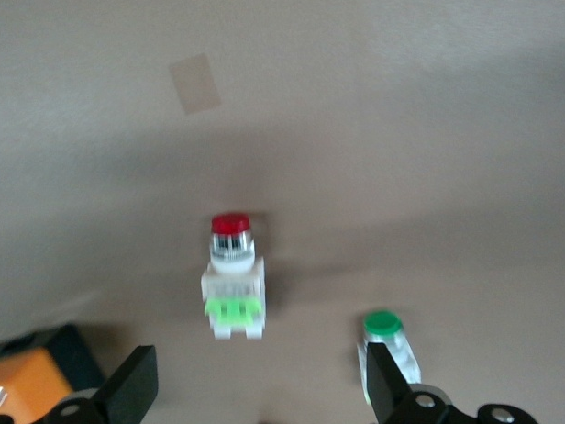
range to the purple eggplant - Purple eggplant not found
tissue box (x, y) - Can't see any tissue box
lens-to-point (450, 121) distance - 207 millimetres
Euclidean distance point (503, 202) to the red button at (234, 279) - 175 millimetres
